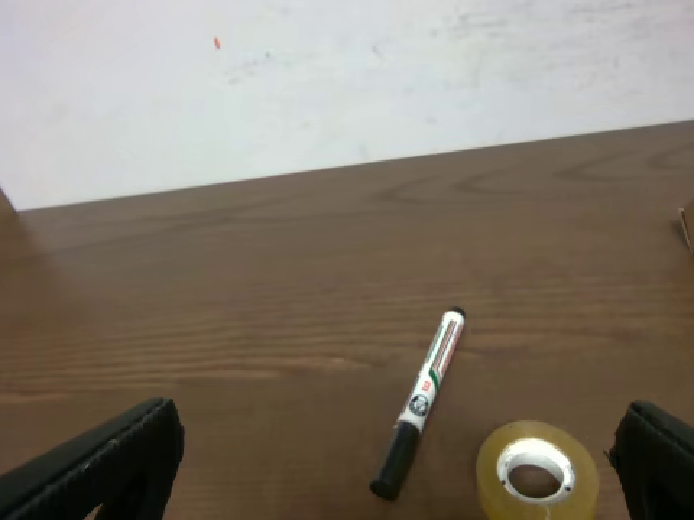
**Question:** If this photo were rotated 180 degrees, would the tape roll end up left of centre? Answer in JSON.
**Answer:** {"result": "yes"}

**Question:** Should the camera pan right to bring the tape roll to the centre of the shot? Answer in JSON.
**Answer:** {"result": "yes"}

